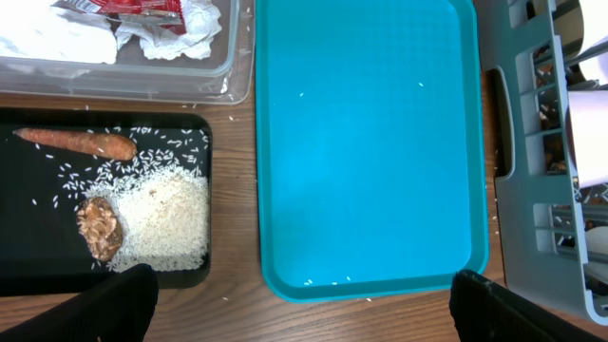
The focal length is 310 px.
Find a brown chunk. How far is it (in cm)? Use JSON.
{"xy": [100, 229], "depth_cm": 32.9}
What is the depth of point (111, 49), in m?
0.34
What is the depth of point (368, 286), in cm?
39.5
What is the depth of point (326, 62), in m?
0.40
